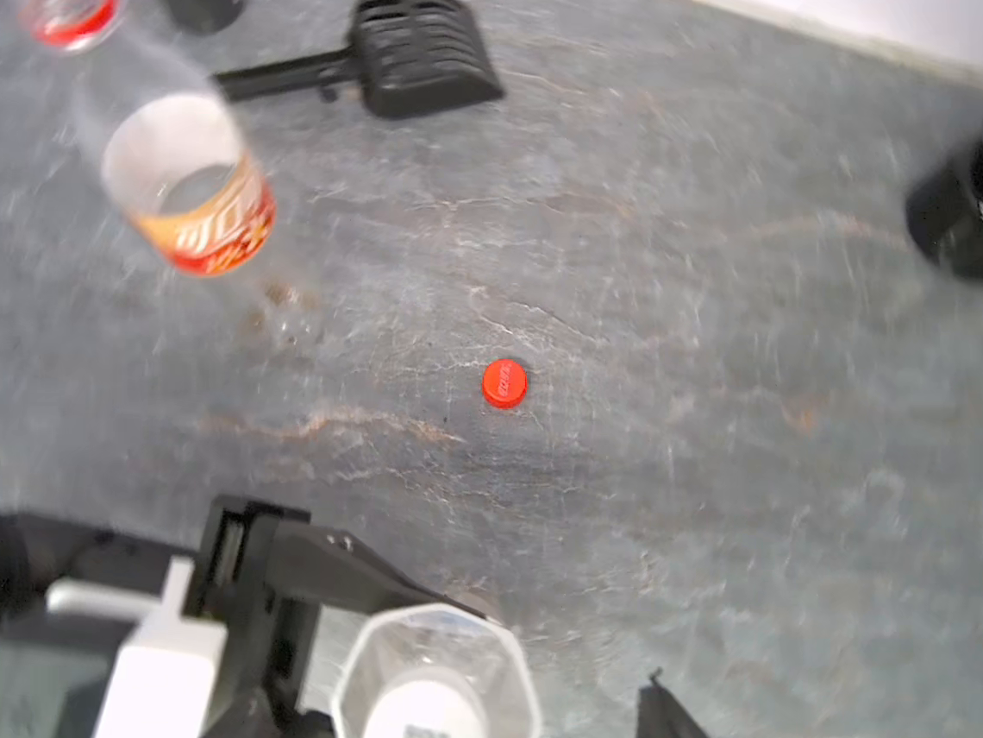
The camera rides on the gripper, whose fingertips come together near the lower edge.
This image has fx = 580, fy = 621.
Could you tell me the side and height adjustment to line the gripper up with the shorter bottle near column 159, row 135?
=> 4.5 in left / 2.8 in up
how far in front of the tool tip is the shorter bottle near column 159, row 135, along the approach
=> approximately 7.1 in
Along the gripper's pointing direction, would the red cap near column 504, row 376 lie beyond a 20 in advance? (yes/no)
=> no
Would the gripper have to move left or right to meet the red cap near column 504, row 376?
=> right
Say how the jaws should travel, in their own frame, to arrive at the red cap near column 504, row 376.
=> 1.3 in right / 2.8 in down / 11.2 in forward
